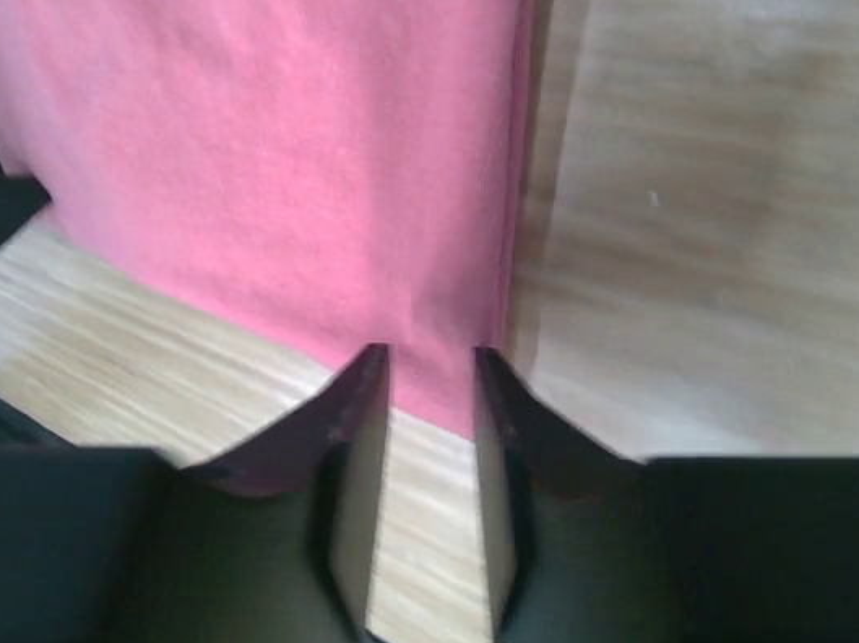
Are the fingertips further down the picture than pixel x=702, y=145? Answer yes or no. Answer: Yes.
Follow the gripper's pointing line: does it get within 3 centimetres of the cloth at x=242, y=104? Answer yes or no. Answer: No
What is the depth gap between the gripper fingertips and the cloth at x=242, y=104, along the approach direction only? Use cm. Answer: The cloth at x=242, y=104: 6.0 centimetres.
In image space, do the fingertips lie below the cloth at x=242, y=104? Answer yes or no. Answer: Yes.
